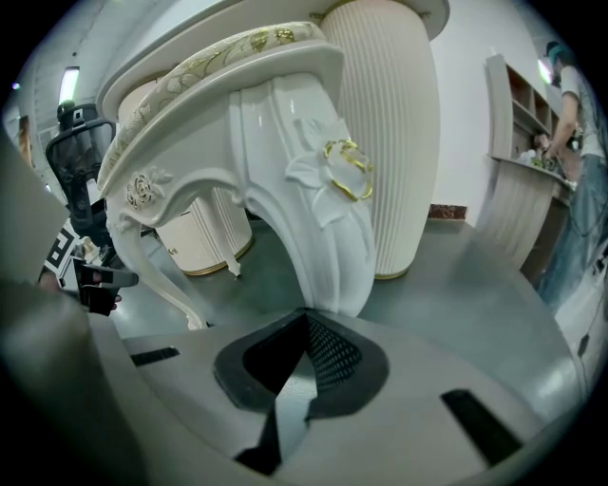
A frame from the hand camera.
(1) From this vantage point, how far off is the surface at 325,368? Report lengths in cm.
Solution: 7.9 centimeters
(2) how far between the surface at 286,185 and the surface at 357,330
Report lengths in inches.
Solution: 3.4 inches
